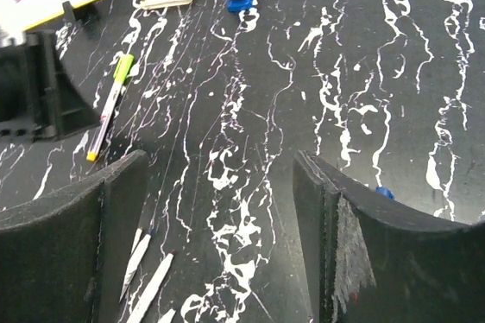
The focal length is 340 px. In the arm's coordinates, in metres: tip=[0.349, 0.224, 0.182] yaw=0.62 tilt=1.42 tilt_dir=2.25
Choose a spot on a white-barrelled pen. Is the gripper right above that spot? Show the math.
White-barrelled pen: pixel (154, 286)
Going straight down, the gripper lands at: (292, 231)
Gap right in the picture ≈ -0.123 m
Gap up in the picture ≈ -0.039 m
Picture right, in the arm's axes = (cos(yaw), sin(yaw)) = (cos(0.62), sin(0.62)) = (0.814, 0.581)
Picture up, in the arm's axes = (-sin(yaw), cos(yaw)) = (-0.581, 0.814)
Move = gap right × picture right + gap up × picture up = -0.123 × (0.814, 0.581) + (-0.039) × (-0.581, 0.814) = (-0.077, -0.103) m
Goal = tip + move = (0.349, 0.224) + (-0.077, -0.103) = (0.272, 0.121) m
Length of the move = √((-0.077)² + (-0.103)²) = 0.129 m
Lined up (within 0.02 m)? 0.129 ≥ 0.02, so no
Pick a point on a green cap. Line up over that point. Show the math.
Green cap: pixel (125, 63)
Going straight down, the gripper lands at: (292, 231)
Gap right in the picture ≈ -0.191 m
Gap up in the picture ≈ 0.218 m
Picture right, in the arm's axes = (cos(yaw), sin(yaw)) = (cos(0.62), sin(0.62)) = (0.814, 0.581)
Picture up, in the arm's axes = (-sin(yaw), cos(yaw)) = (-0.581, 0.814)
Move = gap right × picture right + gap up × picture up = -0.191 × (0.814, 0.581) + 0.218 × (-0.581, 0.814) = (-0.282, 0.066) m
Goal = tip + move = (0.349, 0.224) + (-0.282, 0.066) = (0.067, 0.290) m
Length of the move = √((-0.282)² + 0.066²) = 0.290 m
Lined up before the move (within 0.02 m)? 0.290 ≥ 0.02, so no
